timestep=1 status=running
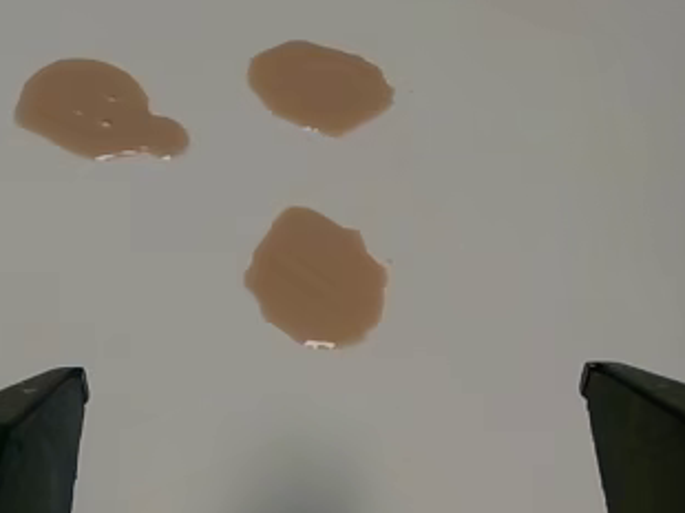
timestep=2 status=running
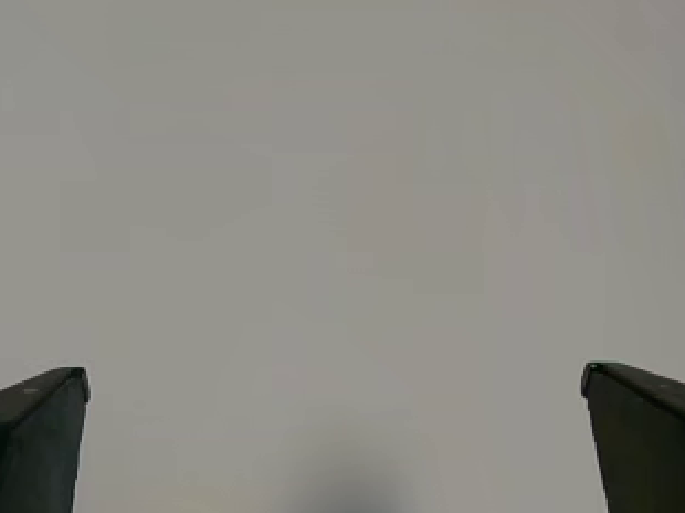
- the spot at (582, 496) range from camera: 0.191 metres
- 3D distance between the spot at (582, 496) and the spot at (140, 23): 0.175 metres
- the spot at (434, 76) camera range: 0.274 metres
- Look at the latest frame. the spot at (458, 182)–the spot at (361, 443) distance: 0.090 metres
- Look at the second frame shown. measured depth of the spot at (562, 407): 0.206 metres
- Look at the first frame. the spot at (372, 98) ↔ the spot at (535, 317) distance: 0.082 metres
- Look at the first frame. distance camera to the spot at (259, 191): 0.228 metres
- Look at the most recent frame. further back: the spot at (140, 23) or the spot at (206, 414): the spot at (140, 23)
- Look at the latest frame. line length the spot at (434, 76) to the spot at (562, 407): 0.115 metres
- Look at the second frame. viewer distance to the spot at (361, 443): 0.185 metres
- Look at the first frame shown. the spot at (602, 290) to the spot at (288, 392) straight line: 0.102 metres
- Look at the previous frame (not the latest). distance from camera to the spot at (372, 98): 0.266 metres
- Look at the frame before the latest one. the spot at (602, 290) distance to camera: 0.249 metres
